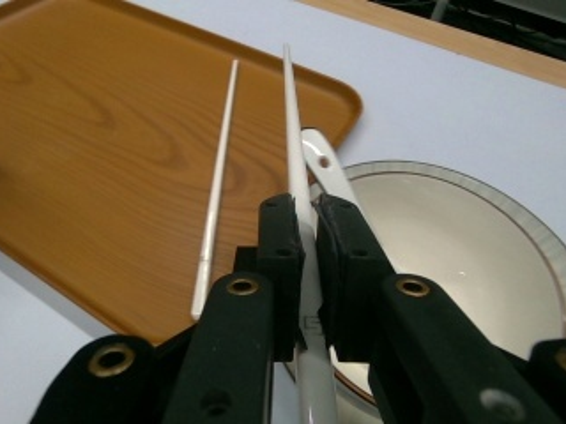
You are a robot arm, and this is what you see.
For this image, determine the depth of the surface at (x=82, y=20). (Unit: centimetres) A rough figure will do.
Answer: around 39 centimetres
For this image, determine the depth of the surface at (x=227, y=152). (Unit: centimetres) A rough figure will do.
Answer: around 29 centimetres
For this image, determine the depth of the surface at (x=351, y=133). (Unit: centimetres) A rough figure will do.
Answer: around 32 centimetres
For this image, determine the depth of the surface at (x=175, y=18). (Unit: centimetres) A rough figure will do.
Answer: around 40 centimetres
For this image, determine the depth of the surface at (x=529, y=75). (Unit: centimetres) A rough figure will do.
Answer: around 41 centimetres
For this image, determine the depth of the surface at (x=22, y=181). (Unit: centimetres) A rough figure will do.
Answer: around 26 centimetres
